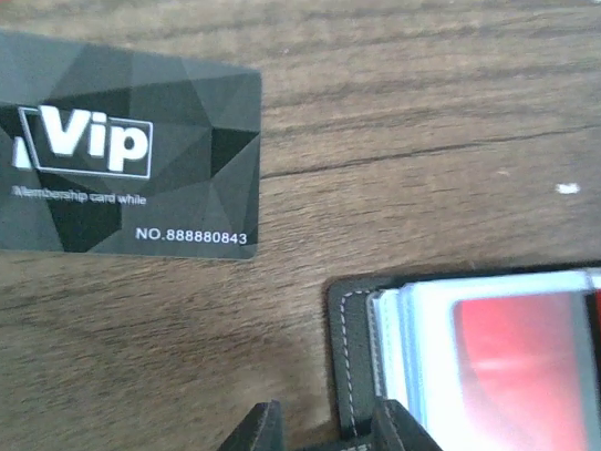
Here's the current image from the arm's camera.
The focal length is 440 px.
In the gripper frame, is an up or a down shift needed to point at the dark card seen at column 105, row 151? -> up
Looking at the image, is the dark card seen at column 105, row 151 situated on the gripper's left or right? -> left
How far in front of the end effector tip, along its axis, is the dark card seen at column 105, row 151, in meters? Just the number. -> 0.038
